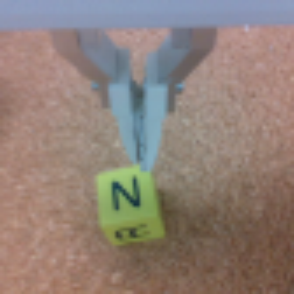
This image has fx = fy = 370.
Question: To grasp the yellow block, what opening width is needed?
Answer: 3.1 centimeters

